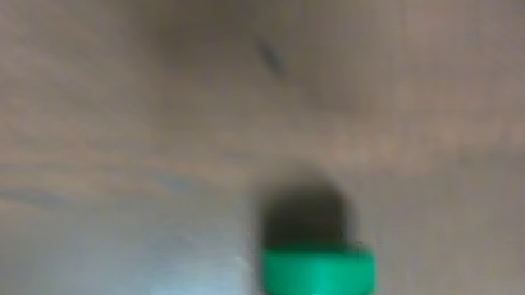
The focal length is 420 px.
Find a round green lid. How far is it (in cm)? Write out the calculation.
Position in the image: (316, 272)
Edges: (263, 274), (374, 274)
Size in pixels = 374 - 263 = 111 px
Real size ~ 6.0 cm
Depth = focal length * real size / size in pixels = 420 * 6.0 / 111 = 22.7 cm
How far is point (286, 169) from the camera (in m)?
0.27
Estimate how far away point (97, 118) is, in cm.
25.9
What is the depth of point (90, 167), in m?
0.26
